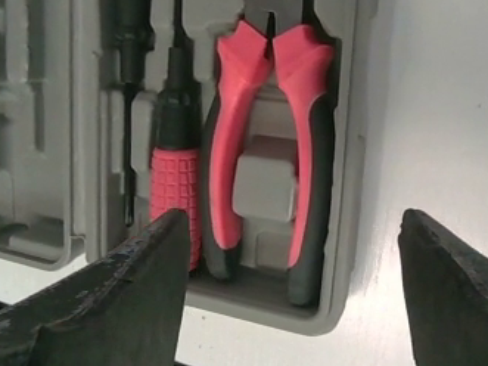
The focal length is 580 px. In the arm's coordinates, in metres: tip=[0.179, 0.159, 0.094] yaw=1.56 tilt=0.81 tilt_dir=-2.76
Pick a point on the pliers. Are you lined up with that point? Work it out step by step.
Pliers: at (272, 36)
Spot straight below the gripper: (375, 161)
Gap right in the image ≈ -0.037 m
Gap up in the image ≈ 0.050 m
Image right, in the arm's axes = (cos(yaw), sin(yaw)) = (cos(1.56), sin(1.56)) = (0.011, 1.000)
Image up, in the arm's axes = (-sin(yaw), cos(yaw)) = (-1.000, 0.011)
Move = gap right * image right + gap up * image up = -0.037 * (0.011, 1.000) + 0.050 * (-1.000, 0.011) = (-0.050, -0.036) m
New position = tip + move = (0.179, 0.159) + (-0.050, -0.036) = (0.129, 0.123) m
Length of the move = sqrt((-0.050)^2 + (-0.036)^2) = 0.062 m
Lined up (within 0.02 m)? 0.062 >= 0.02, so no
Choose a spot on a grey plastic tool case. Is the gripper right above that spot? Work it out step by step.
Grey plastic tool case: at (6, 101)
Spot straight below the gripper: (375, 161)
Gap right in the image ≈ -0.183 m
Gap up in the image ≈ 0.021 m
Image right, in the arm's axes = (cos(yaw), sin(yaw)) = (cos(1.56), sin(1.56)) = (0.011, 1.000)
Image up, in the arm's axes = (-sin(yaw), cos(yaw)) = (-1.000, 0.011)
Move = gap right * image right + gap up * image up = -0.183 * (0.011, 1.000) + 0.021 * (-1.000, 0.011) = (-0.023, -0.183) m
New position = tip + move = (0.179, 0.159) + (-0.023, -0.183) = (0.156, -0.024) m
Length of the move = sqrt((-0.023)^2 + (-0.183)^2) = 0.184 m
Lined up (within 0.02 m)? 0.184 >= 0.02, so no
